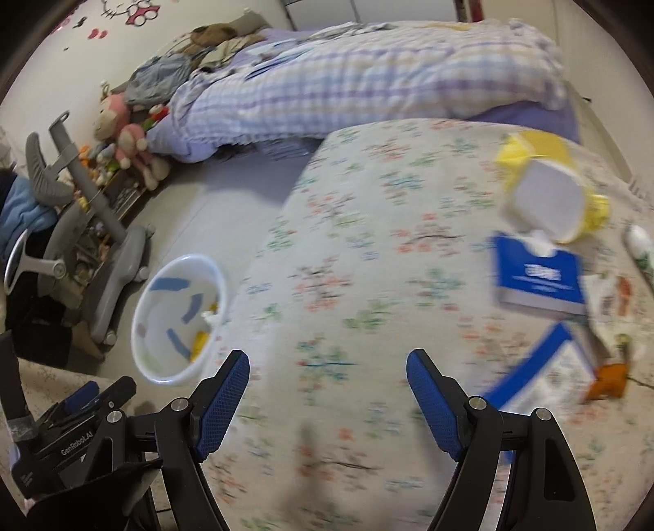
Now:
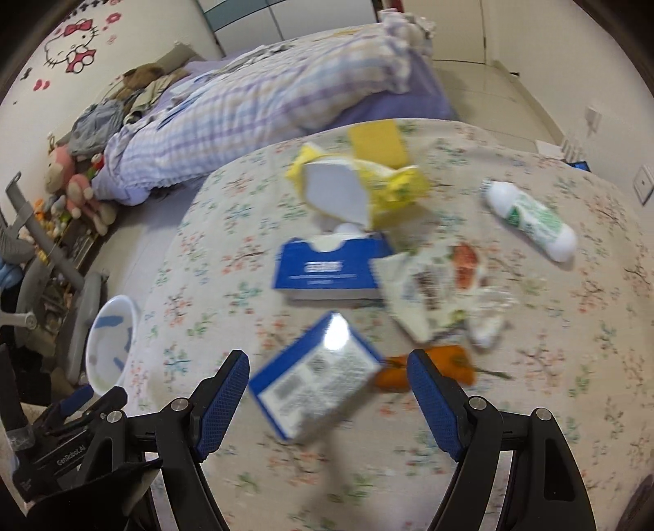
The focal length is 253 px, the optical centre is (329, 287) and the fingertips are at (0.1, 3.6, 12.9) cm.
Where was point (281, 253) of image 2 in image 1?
[495, 246]
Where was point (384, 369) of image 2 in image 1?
[594, 382]
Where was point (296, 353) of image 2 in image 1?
[534, 366]
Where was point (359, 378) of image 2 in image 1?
[580, 390]
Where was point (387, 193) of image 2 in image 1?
[597, 217]
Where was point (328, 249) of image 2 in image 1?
[542, 255]
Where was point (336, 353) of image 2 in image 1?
[567, 365]
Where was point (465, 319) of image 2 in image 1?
[629, 342]
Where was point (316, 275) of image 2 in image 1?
[538, 280]
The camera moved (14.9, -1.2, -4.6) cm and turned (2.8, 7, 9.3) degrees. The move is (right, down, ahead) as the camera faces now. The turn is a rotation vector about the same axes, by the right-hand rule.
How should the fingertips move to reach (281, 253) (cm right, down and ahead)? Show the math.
In image 1: (495, 246)
Lens distortion: too large to triangulate
Depth ≈ 22.9 cm
Right of the camera = (x - centre x) × depth / focal length = (281 - 329) × 22.9 / 253 = -4.3 cm
Down from the camera = (y - centre y) × depth / focal length = (253 - 287) × 22.9 / 253 = -3.1 cm
Offset = (right, down, depth) - fingertips = (-4.3, -3.1, 22.9) - (0.1, 3.6, 12.9) = (-4.4, -6.7, 10.0) cm
If I closed now, would that point be between the fingertips? no
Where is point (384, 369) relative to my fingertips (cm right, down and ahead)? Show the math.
In image 1: (594, 382)
Lens distortion: too large to triangulate
Depth ≈ 16.2 cm
Right of the camera ≈ 3.7 cm
Down from the camera ≈ 5.5 cm
Offset = (right, down, depth) - fingertips = (3.7, 5.5, 16.2) - (0.1, 3.6, 12.9) = (3.6, 1.9, 3.3) cm
If I closed now, would that point be between the fingertips? no
